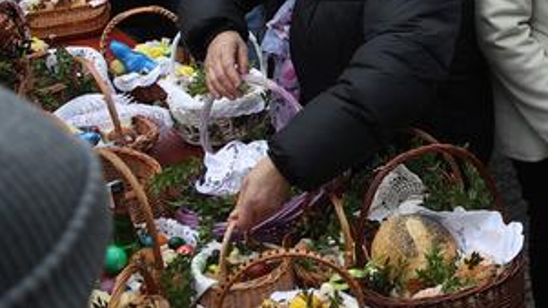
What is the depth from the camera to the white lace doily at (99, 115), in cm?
354.5
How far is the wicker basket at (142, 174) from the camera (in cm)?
293.5
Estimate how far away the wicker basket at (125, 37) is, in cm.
379.7
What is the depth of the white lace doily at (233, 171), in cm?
294.1
